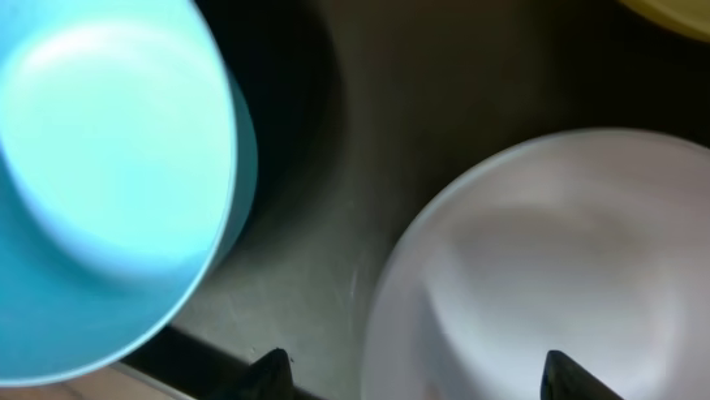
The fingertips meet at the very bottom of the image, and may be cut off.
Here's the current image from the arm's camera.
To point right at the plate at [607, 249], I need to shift 2.6 inches to the right and 0.2 inches up.
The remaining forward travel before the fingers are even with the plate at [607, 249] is 2.3 inches.
